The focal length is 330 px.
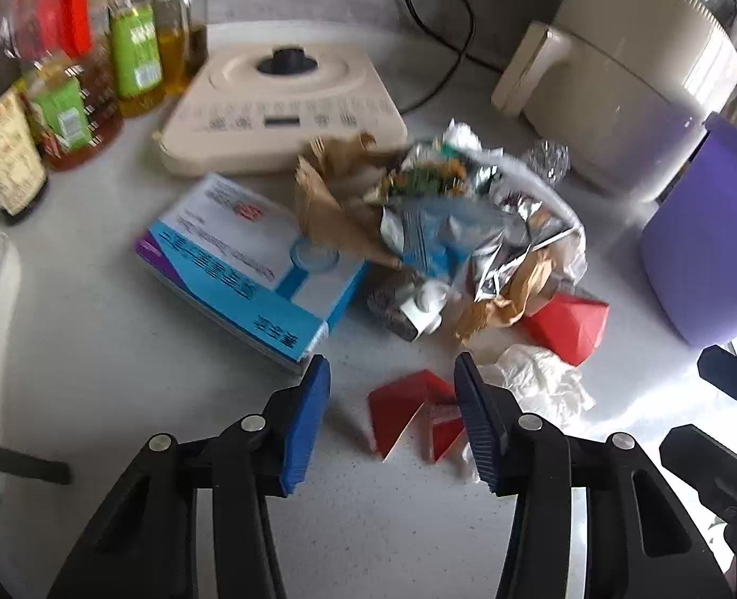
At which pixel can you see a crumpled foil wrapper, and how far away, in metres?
[489, 265], 0.105 metres

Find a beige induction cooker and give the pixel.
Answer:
(284, 94)

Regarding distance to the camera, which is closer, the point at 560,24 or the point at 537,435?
the point at 537,435

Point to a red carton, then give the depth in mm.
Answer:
(571, 322), 148 mm

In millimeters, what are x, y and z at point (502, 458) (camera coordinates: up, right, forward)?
(-40, 32, 69)

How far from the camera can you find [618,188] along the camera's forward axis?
10.16 inches

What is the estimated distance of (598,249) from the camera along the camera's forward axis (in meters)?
0.224

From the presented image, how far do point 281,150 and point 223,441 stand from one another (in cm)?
15.9

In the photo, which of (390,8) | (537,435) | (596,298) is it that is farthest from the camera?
(390,8)

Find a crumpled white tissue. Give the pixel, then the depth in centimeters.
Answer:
(545,381), 13.0 centimeters

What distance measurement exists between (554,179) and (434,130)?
0.115 meters

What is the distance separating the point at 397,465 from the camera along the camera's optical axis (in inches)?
4.95

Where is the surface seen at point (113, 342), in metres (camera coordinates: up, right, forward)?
(-0.023, -0.127, 0.125)

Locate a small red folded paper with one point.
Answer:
[401,412]

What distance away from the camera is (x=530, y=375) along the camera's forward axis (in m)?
0.131

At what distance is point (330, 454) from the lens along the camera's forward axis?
124 millimetres

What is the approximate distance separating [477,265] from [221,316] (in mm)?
100

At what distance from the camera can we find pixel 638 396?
0.521ft

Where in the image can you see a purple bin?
(725, 248)

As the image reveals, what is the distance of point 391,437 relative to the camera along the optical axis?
129 millimetres

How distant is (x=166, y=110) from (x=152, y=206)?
13.8 centimetres

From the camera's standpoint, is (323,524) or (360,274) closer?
(323,524)

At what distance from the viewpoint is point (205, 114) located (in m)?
0.180
